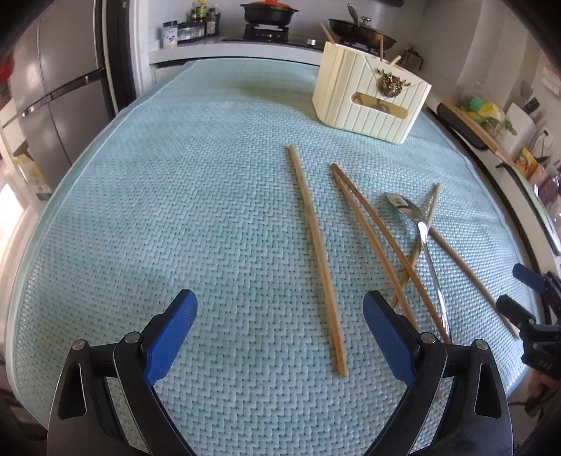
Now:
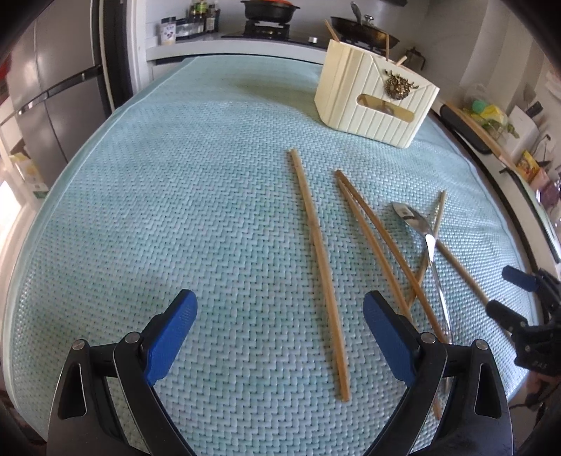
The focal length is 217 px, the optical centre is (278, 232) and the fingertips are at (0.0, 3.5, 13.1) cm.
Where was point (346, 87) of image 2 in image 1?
[340, 87]
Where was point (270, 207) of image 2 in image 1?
[270, 196]
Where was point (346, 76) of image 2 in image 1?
[340, 76]
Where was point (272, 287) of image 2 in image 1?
[271, 266]
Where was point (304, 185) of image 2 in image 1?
[301, 177]
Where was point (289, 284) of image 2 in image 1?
[287, 264]
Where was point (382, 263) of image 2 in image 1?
[376, 247]
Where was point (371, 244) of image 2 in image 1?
[364, 229]
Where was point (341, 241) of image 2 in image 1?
[336, 226]
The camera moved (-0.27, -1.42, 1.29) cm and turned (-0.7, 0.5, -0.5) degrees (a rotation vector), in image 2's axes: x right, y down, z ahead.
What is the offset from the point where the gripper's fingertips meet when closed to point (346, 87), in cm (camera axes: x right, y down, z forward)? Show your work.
In image 1: (340, 87)
Lens distortion: too large to triangulate
Estimated depth ≈ 22.6 cm
Right of the camera ≈ 8.7 cm
Down from the camera ≈ -18.7 cm
Offset = (right, down, depth) − fingertips = (8.7, -18.7, 22.6) − (0.0, 3.5, 13.1) = (8.7, -22.2, 9.5) cm
Would closing now pinch that exact spot? no
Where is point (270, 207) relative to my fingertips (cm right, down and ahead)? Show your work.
In image 1: (270, 196)
Lens distortion: small
Without the rotation = (270, 196) rotated by (0.7, -0.5, 0.5) degrees = (268, 193)
Parallax in y = 193 − 207 = -14 px
Pixels from centre = 193 − 232 = -39 px
Depth = (focal length × move down − pixels from centre × move ahead) / parallax = (217 × (-1.42) − (-39) × 1.29) / (-14) = (-308.14 − (-50.31)) / (-14) = -257.83 / (-14) = 18.4 cm
Right of the camera = (x − centre x) × depth / focal length = (270 − 278) × 18.4 / 217 = -0.7 cm
Down from the camera = (y − centre y) × depth / focal length = (207 − 232) × 18.4 / 217 = -2.1 cm
Offset = (right, down, depth) − fingertips = (-0.7, -2.1, 18.4) − (0.0, 3.5, 13.1) = (-0.7, -5.6, 5.3) cm
Would closing now pinch that exact spot? no
